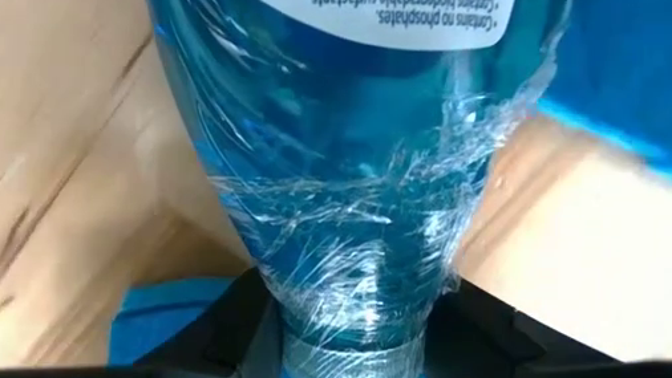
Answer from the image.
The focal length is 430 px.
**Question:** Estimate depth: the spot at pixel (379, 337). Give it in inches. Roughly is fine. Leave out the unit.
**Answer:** 3

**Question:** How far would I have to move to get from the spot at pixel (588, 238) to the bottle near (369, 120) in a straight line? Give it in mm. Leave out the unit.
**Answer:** 108

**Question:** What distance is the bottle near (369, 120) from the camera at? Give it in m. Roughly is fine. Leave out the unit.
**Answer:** 0.06

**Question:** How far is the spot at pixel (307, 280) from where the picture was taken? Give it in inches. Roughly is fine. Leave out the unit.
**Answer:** 3

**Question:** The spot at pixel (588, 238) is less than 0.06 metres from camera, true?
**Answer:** No.

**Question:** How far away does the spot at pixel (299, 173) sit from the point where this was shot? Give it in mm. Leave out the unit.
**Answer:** 63

